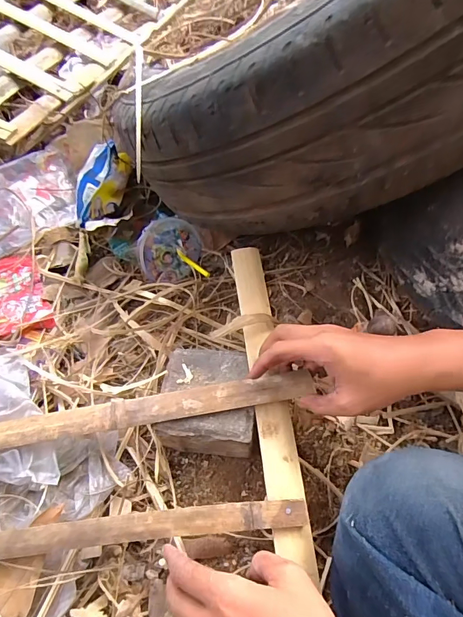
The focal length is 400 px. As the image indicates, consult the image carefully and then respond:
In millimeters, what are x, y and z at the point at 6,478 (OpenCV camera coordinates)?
(-231, 176, 382)

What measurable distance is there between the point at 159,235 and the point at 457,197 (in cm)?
34.0

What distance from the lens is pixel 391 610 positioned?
276mm

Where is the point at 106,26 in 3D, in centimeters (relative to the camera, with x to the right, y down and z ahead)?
(-22.3, -49.0, 74.0)

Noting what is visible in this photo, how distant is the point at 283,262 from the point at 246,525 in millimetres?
369

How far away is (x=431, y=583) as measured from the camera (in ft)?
0.880

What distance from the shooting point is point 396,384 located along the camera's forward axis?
1.075 ft

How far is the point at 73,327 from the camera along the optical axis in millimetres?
507

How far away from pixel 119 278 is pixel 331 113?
357 millimetres

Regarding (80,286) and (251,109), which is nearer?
(251,109)

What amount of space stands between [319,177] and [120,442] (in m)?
0.338

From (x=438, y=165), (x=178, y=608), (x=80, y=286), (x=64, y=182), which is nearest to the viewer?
(x=178, y=608)

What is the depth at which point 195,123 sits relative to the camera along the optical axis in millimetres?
387

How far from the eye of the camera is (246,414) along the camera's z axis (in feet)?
1.263

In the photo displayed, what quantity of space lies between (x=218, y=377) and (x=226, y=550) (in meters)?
0.171

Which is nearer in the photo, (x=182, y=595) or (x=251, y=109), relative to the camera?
(x=182, y=595)

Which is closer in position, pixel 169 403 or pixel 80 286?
pixel 169 403

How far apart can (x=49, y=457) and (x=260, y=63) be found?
0.408 meters

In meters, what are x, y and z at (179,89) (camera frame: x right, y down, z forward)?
(-0.051, -0.208, 0.403)

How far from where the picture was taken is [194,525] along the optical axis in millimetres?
336

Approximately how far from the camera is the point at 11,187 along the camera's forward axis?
65.5cm

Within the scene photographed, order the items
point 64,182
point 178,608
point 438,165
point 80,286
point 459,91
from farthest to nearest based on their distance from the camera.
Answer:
1. point 64,182
2. point 80,286
3. point 438,165
4. point 459,91
5. point 178,608

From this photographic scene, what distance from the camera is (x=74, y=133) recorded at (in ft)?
2.168
